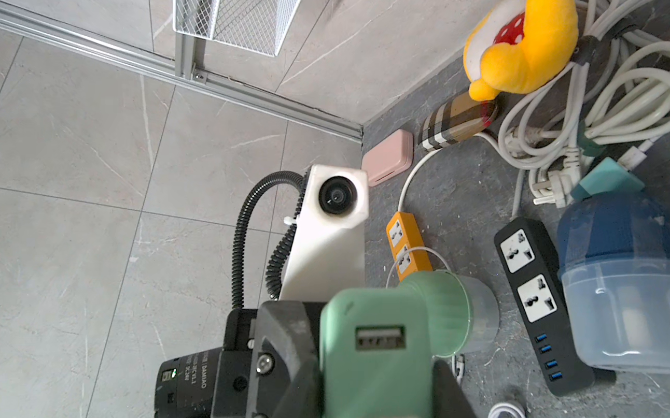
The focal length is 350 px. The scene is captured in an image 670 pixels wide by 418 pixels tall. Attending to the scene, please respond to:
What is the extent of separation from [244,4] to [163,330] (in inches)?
22.12

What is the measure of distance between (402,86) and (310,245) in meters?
0.606

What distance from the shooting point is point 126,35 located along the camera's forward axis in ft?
2.339

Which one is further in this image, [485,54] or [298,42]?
[298,42]

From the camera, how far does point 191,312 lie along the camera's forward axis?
0.742m

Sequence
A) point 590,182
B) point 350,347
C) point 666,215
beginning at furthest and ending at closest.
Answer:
1. point 590,182
2. point 666,215
3. point 350,347

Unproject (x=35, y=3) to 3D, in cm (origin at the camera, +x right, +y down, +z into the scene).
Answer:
(-52.1, -34.3, 66.5)

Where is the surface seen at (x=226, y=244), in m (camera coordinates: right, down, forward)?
(-0.222, 0.066, 0.783)

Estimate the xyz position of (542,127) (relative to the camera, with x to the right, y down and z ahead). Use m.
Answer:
(0.248, -0.091, 0.380)

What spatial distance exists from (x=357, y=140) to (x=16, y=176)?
0.661m

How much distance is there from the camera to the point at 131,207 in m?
0.731

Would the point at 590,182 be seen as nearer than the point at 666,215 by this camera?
No

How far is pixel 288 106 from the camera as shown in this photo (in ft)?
2.797

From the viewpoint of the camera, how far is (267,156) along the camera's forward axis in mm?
843

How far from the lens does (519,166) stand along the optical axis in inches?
13.53

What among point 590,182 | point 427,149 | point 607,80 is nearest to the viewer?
point 590,182

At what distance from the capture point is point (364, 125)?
2.945ft

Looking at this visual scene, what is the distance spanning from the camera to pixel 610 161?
0.271 m

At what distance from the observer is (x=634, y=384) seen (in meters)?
0.270

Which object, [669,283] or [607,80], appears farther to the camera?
[607,80]

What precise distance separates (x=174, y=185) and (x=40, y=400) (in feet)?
1.224

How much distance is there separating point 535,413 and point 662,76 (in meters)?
0.315

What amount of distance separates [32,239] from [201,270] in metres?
0.268
